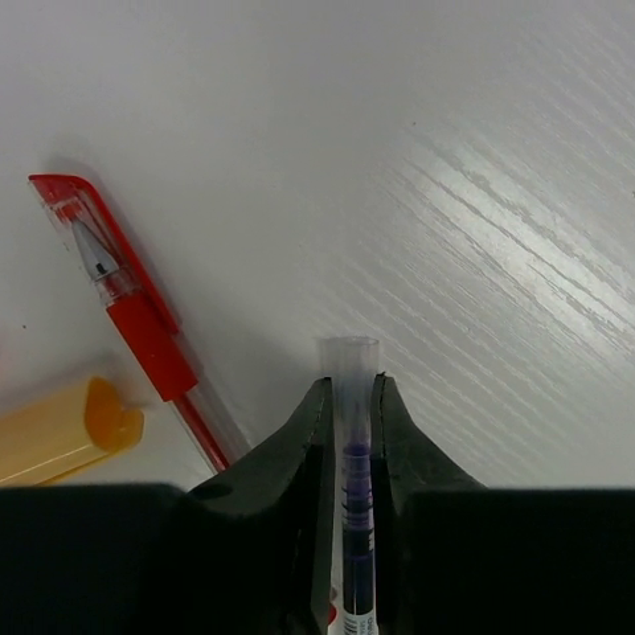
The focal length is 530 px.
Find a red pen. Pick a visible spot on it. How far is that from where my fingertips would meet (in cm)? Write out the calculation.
Where the fingertips would meet: pixel (357, 389), depth ≈ 14.9 cm
Red pen: pixel (132, 303), depth ≈ 13.5 cm
Ahead = object depth − fingertip depth = 13.5 − 14.9 = -1.4 cm
Right of the fingertips ≈ -5.8 cm
Down from the fingertips ≈ -2.4 cm
Straight-line distance = √(ahead² + right² + down²) = √((-1.4)² + (-5.8)² + (-2.4)²) = 6.4 cm
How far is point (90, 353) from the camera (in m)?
0.142
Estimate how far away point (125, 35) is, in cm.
12.9
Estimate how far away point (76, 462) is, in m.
0.130
